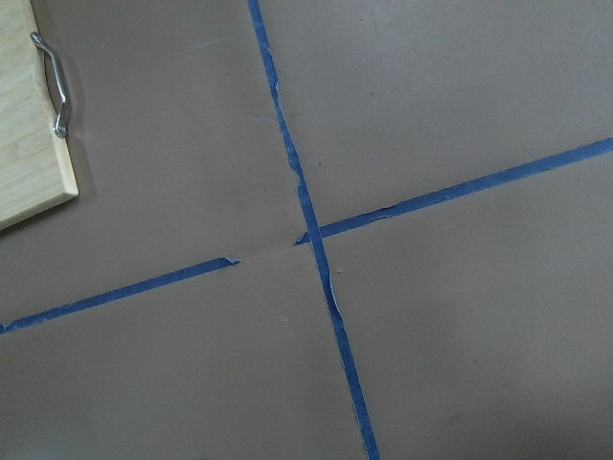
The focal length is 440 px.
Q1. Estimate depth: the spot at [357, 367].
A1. 369 mm

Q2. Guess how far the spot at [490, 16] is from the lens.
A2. 358 mm

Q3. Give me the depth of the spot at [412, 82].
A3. 371 mm

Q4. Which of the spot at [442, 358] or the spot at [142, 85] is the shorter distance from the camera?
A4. the spot at [442, 358]

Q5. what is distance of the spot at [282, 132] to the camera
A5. 397 mm

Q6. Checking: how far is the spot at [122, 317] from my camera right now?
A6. 428 mm

